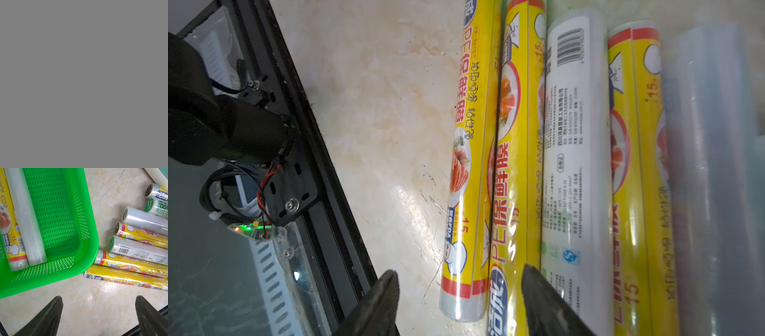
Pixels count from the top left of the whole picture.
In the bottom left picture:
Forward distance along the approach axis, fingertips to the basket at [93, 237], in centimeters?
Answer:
Something like 12.7 centimeters.
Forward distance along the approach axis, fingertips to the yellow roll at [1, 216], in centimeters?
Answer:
Something like 15.4 centimeters.
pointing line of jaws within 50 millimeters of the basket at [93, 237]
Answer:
yes
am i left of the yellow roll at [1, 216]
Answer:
no
